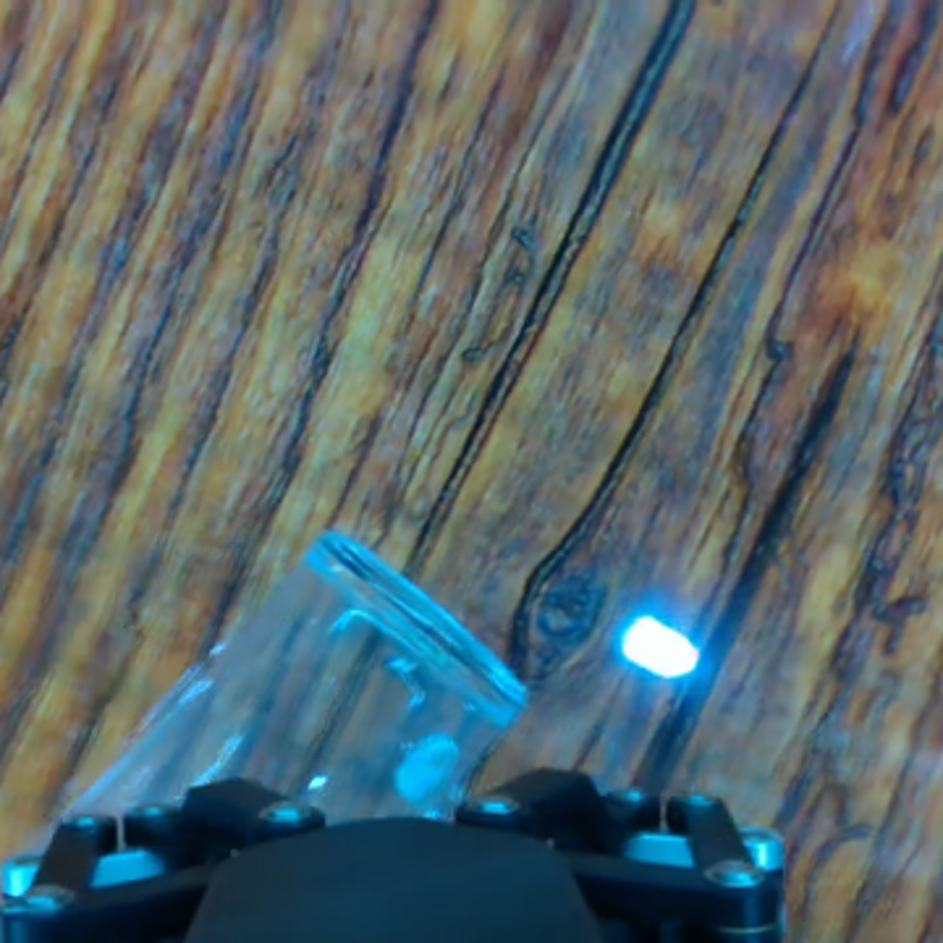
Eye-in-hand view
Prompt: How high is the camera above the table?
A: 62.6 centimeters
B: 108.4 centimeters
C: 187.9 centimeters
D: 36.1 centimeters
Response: D

